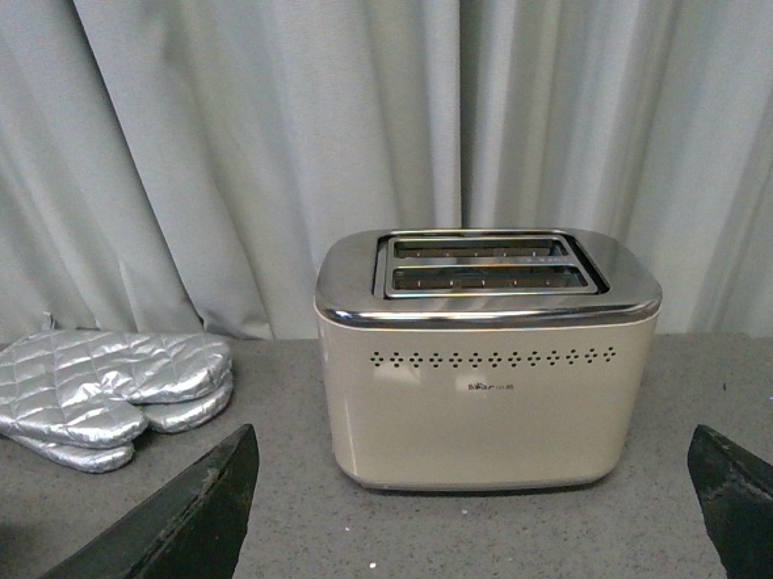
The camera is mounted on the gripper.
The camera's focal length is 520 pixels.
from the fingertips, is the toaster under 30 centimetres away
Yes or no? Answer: Yes
